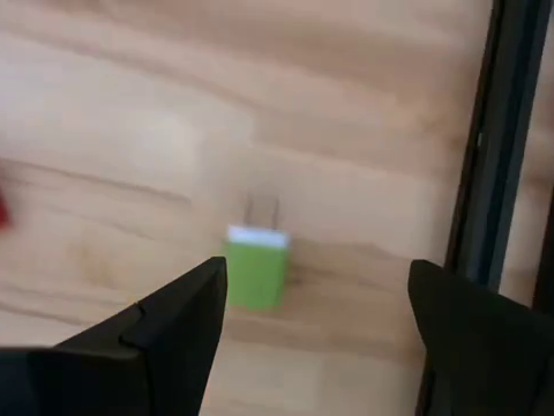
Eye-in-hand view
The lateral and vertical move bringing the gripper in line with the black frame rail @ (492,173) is 9.8 cm right and 0.6 cm up.
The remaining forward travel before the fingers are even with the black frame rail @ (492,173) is 9.2 cm.
